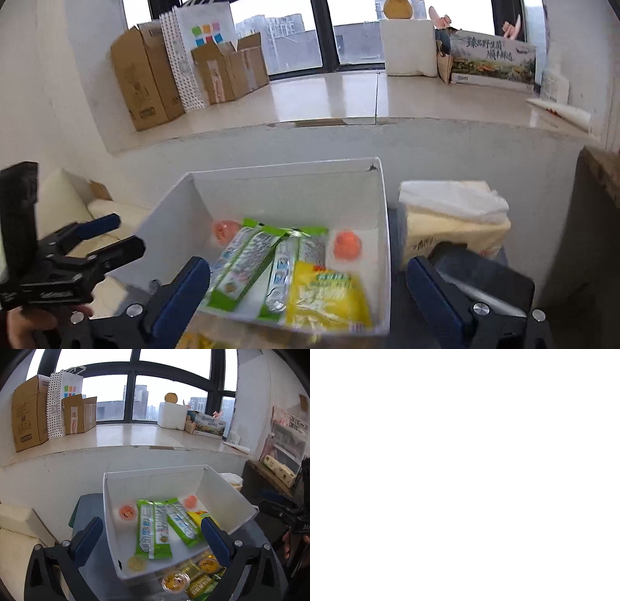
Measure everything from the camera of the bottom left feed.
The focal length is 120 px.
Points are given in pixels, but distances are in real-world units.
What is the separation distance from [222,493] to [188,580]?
0.234 metres

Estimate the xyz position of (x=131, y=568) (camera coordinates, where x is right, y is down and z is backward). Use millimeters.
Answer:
(-42, 166, -187)

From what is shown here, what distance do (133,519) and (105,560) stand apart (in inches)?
4.83

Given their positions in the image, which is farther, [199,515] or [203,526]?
[199,515]

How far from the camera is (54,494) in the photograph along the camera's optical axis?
376 millimetres

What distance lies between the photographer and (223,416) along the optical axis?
2.571ft

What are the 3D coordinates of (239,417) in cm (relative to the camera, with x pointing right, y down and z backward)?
(62.8, -47.5, -59.1)

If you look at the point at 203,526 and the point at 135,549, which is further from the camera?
the point at 135,549

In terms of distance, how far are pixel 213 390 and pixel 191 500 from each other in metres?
1.045

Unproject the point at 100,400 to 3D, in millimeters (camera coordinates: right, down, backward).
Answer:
(-392, -613, -664)

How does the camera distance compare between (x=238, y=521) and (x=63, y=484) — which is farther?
(x=63, y=484)

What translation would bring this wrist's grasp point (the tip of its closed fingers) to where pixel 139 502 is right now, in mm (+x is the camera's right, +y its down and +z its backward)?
(-34, 15, -178)

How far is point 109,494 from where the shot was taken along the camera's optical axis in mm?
271

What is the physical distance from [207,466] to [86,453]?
38.2 centimetres

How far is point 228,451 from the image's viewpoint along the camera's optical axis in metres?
0.508

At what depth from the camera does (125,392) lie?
66.5 cm

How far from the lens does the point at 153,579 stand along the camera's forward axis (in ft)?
0.569

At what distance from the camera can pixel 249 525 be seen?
29.1 cm

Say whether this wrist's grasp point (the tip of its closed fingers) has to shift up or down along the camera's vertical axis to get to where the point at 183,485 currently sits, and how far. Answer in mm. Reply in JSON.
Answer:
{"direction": "up", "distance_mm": 27}

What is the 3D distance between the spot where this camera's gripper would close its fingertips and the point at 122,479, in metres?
0.154

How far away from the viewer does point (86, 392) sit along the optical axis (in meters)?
0.579

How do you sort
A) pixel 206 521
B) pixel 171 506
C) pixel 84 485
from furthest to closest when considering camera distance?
pixel 84 485, pixel 171 506, pixel 206 521

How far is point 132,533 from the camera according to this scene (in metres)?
0.255

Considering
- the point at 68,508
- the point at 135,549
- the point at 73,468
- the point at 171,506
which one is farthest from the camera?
the point at 68,508

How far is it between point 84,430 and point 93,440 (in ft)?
0.640

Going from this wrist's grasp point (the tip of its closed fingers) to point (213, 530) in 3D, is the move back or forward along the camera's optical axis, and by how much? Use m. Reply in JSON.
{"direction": "back", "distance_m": 0.047}

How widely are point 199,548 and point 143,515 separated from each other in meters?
0.158
